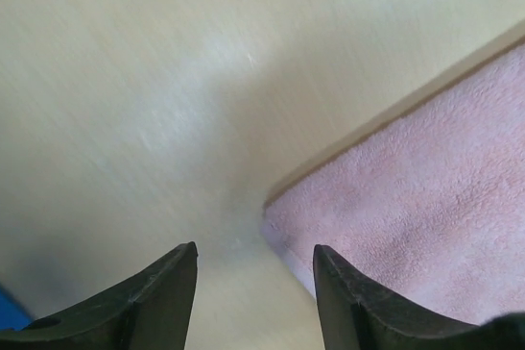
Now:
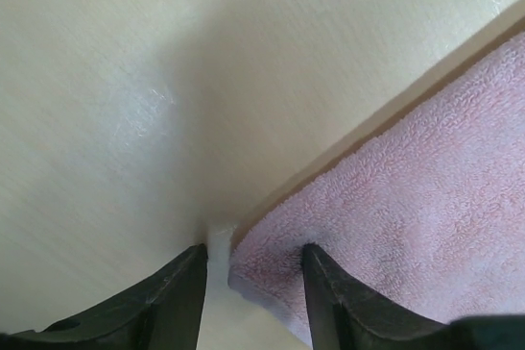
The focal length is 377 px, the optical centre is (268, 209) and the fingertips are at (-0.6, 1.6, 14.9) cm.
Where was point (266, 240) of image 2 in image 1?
[300, 197]
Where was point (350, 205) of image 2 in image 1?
[377, 173]
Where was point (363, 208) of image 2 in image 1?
[387, 176]
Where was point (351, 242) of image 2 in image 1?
[371, 207]
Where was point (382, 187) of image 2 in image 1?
[404, 160]
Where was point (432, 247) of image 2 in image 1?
[432, 212]
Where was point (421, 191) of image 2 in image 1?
[432, 166]
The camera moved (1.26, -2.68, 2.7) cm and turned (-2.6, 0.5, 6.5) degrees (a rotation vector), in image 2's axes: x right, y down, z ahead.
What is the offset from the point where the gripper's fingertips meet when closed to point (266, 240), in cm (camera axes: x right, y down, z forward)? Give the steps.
Same point in image 1: (300, 197)
Lens distortion: small
Corrected for the turn = (300, 197) rotated by (2.6, -0.5, -6.5) degrees = (294, 177)
Disparity in y = 177 − 240 = -63 px
Pixels from centre = 177 − 209 = -32 px
Depth = (focal length × move down − pixels from centre × move ahead) ÷ disparity = (377 × (-2.68) − (-32) × 2.7) ÷ (-63) = (-1010.36 − (-86.4)) ÷ (-63) = -923.96 ÷ (-63) = 14.7 cm
Right of the camera = (x − centre x) × depth ÷ focal length = (266 − 268) × 14.7 ÷ 377 = -0.1 cm
Down from the camera = (y − centre y) × depth ÷ focal length = (240 − 209) × 14.7 ÷ 377 = 1.2 cm
Offset = (right, down, depth) − fingertips = (-0.1, 1.2, 14.7) − (-0.6, 1.6, 14.9) = (0.5, -0.4, -0.2) cm
Between the fingers? yes
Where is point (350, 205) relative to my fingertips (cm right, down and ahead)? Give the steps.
Same point in image 1: (377, 173)
Lens distortion: small
Corrected for the turn = (377, 173) rotated by (2.6, -0.5, -6.5) degrees = (368, 144)
Disparity in y = 144 − 205 = -61 px
Pixels from centre = 144 − 209 = -65 px
Depth = (focal length × move down − pixels from centre × move ahead) ÷ disparity = (377 × (-2.68) − (-65) × 2.7) ÷ (-61) = (-1010.36 − (-175.5)) ÷ (-61) = -834.86 ÷ (-61) = 13.7 cm
Right of the camera = (x − centre x) × depth ÷ focal length = (350 − 268) × 13.7 ÷ 377 = 3.0 cm
Down from the camera = (y − centre y) × depth ÷ focal length = (205 − 209) × 13.7 ÷ 377 = -0.1 cm
Offset = (right, down, depth) − fingertips = (3.0, -0.1, 13.7) − (-0.6, 1.6, 14.9) = (3.6, -1.7, -1.2) cm
Between the fingers? no
